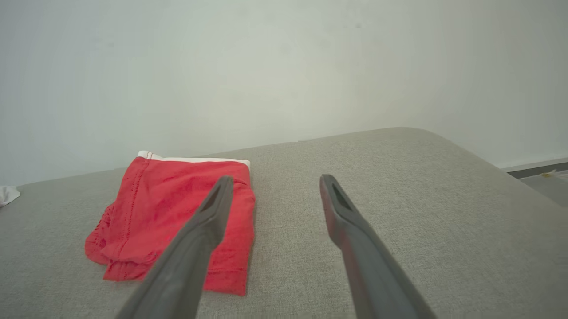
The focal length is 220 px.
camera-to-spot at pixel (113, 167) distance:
63.8cm
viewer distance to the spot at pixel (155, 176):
26.5cm
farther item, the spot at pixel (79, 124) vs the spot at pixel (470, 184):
the spot at pixel (79, 124)
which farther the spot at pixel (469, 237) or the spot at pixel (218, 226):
the spot at pixel (469, 237)
